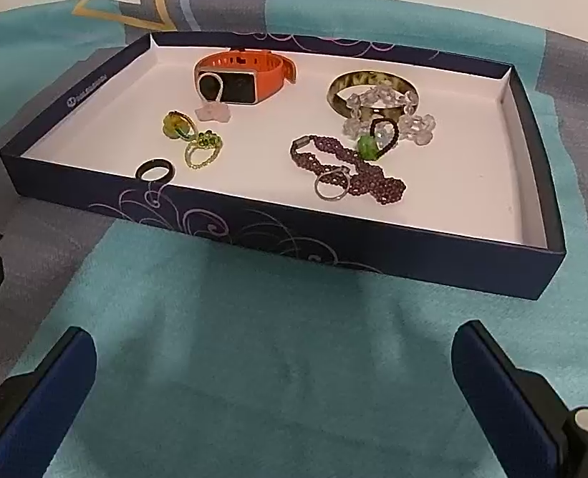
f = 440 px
Which lies at a shorter distance from the camera: the surface at (29, 58) or the surface at (505, 423)? -> the surface at (505, 423)
Which lies at a shorter distance from the camera: the surface at (136, 401) or the surface at (359, 15)? -> the surface at (136, 401)
Which lies at a shorter distance from the camera: the surface at (250, 292) or the surface at (370, 24)? -> the surface at (250, 292)
distance from camera to the surface at (157, 375)? No need to be exact. Spell it out. -> six inches
